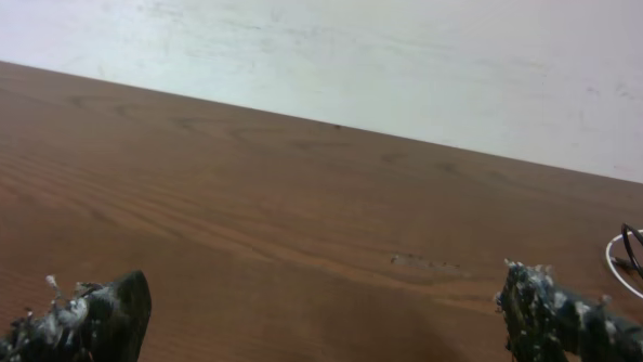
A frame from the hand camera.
distance the spot at pixel <547, 3> to the spot at pixel <588, 232> (centimeters): 31
the spot at pixel <547, 3> depth beyond the spot at pixel <340, 212> (centimeters): 6
the spot at pixel <588, 232> vs the spot at pixel <65, 105> nearer: spot at pixel <588, 232>
range to the spot at pixel <353, 220> (centimeters): 40
camera-to-spot at pixel <418, 35> distance (centimeters): 52
the spot at pixel <420, 224> depth value (centimeters): 41
